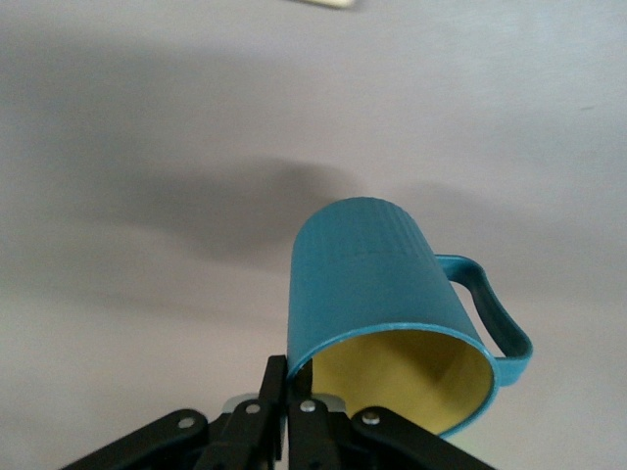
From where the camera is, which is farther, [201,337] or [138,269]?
[201,337]

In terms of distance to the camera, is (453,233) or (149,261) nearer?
(453,233)

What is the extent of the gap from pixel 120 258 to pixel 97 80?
159 mm

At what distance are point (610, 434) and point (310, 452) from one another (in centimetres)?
50.1

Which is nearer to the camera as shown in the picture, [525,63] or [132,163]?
[525,63]

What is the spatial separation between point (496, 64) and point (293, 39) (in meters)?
0.144

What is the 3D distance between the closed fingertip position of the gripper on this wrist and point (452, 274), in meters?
0.113

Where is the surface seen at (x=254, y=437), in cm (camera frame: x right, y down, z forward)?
(-1.7, 5.4, 10.1)

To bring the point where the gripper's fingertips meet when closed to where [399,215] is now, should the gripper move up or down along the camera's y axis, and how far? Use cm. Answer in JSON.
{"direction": "up", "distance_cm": 7.0}

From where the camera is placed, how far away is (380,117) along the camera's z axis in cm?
28.6

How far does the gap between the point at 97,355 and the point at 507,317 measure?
425 mm

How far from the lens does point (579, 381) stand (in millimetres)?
390

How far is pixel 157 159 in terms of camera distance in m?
0.313

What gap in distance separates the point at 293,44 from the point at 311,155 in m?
0.081

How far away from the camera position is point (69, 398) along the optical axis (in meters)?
0.460

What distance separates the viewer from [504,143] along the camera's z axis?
0.949ft

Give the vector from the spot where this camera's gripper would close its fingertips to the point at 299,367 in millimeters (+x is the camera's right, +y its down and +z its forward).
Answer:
(5, -12, -27)

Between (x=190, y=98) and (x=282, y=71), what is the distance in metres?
0.074

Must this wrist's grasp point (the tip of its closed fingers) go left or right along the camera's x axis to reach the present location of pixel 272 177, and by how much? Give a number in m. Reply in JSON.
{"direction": "left", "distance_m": 0.025}

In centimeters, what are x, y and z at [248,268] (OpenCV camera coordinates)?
(-6.3, 3.0, 35.5)

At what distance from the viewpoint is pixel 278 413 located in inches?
4.93

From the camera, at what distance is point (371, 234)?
0.167 meters

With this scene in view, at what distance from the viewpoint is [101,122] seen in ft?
0.991

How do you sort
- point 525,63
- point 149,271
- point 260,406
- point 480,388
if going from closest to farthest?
point 260,406
point 480,388
point 525,63
point 149,271

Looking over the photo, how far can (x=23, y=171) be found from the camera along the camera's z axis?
12.83 inches

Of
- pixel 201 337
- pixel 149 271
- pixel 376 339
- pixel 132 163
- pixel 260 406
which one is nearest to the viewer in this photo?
pixel 260 406

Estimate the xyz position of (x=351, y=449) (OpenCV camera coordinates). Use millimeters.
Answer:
(10, 61, 107)
